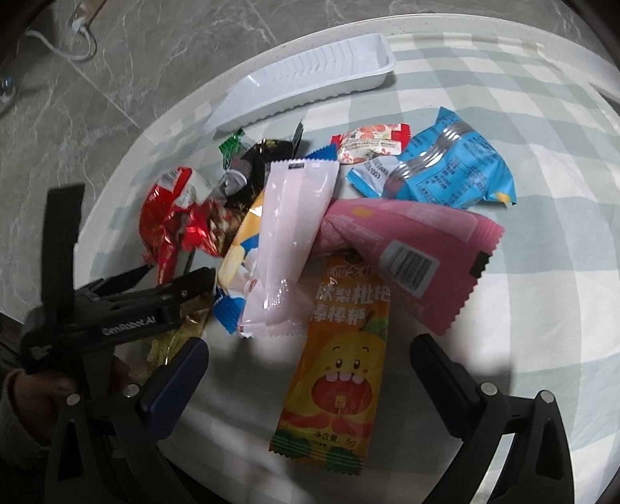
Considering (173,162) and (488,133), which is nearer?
(488,133)

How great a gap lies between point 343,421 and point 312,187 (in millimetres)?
122

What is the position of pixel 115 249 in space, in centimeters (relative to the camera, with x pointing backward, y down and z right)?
(-33.3, -1.0, -34.3)

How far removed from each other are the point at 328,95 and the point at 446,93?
13.3cm

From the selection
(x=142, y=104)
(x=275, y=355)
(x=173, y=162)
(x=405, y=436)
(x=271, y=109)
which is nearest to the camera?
(x=405, y=436)

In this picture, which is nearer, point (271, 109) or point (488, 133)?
point (488, 133)

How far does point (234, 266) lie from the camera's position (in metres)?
0.141

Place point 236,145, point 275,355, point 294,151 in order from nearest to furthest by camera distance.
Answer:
point 275,355 < point 294,151 < point 236,145

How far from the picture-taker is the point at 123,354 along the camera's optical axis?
0.204 meters

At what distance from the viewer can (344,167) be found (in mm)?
186

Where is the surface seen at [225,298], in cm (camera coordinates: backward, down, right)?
(-14.0, 2.7, -5.1)

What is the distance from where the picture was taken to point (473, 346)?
9.7 centimetres

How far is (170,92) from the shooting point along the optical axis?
0.426 metres

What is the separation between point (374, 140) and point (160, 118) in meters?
0.609

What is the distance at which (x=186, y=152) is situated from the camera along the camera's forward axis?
0.364 m

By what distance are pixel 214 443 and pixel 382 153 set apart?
0.242 meters

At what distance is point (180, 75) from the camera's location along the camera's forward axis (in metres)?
0.386

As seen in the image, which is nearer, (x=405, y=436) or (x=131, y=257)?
(x=405, y=436)

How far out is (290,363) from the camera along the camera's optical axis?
5.24 inches

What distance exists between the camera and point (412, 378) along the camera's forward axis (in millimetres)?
103

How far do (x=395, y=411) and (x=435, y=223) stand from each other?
0.301ft

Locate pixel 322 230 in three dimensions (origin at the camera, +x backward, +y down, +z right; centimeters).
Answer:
(-13.5, -1.2, 0.7)

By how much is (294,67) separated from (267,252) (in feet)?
1.313
